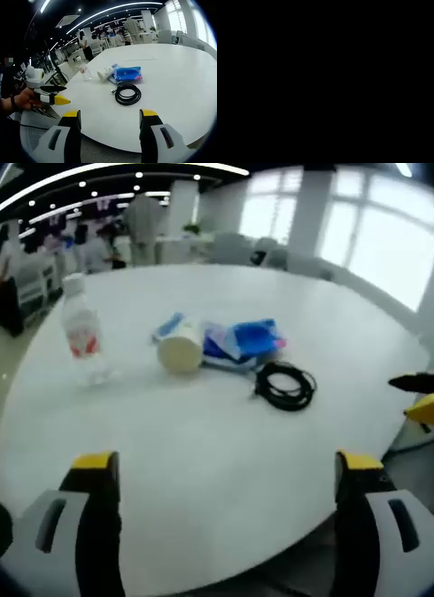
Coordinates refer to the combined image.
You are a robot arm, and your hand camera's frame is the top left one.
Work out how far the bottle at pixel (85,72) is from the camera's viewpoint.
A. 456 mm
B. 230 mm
A
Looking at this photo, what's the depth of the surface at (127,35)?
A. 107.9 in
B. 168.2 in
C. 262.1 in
A
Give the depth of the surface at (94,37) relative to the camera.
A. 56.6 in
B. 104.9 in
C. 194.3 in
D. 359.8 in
B
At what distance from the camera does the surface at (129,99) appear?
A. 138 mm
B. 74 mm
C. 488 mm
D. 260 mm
D
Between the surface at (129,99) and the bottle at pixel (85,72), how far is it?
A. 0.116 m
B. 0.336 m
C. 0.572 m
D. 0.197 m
B
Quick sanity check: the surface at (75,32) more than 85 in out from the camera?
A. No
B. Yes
B
